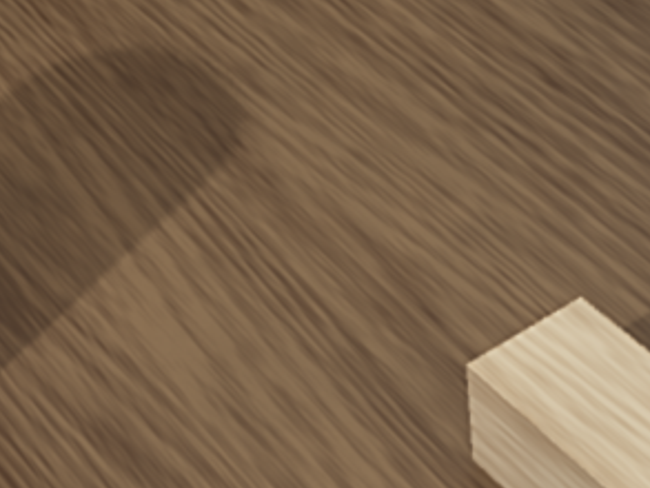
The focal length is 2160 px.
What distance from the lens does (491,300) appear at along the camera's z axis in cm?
57.6

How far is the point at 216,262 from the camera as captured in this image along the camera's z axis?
0.596 metres

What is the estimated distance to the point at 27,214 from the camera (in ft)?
2.030

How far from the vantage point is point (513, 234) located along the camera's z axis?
0.594m

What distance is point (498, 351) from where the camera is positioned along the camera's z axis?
20.13 inches

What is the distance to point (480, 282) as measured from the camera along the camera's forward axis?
0.581 metres

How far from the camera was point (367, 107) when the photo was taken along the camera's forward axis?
64.0 cm

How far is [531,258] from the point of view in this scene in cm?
58.6

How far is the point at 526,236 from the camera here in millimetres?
593
